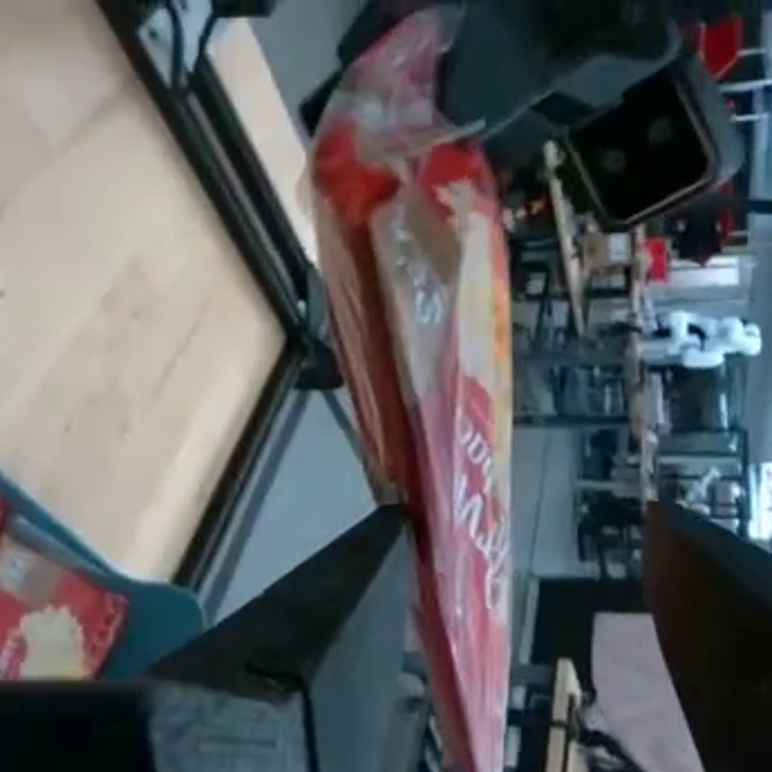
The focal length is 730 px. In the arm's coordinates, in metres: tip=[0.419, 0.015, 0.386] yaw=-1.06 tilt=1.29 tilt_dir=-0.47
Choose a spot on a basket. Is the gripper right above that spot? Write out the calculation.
Basket: pixel (155, 620)
Going straight down, the gripper lands at: (442, 531)
Gap right in the picture ≈ 0.284 m (as if seen from straight overhead; perspective puts the point's pixel left of the landing spot)
Gap up in the picture ≈ -0.046 m
Picture right, in the arm's axes = (cos(yaw), sin(yaw)) = (cos(-1.06), sin(-1.06)) = (0.489, -0.872)
Picture up, in the arm's axes = (-sin(yaw), cos(yaw)) = (0.872, 0.489)
Move = gap right × picture right + gap up × picture up = 0.284 × (0.489, -0.872) + (-0.046) × (0.872, 0.489) = (0.099, -0.270) m
Goal = tip + move = (0.419, 0.015) + (0.099, -0.270) = (0.518, -0.255) m
Length of the move = √(0.099² + (-0.270)²) = 0.288 m
Lined up (within 0.02 m)? 0.288 ≥ 0.02, so no
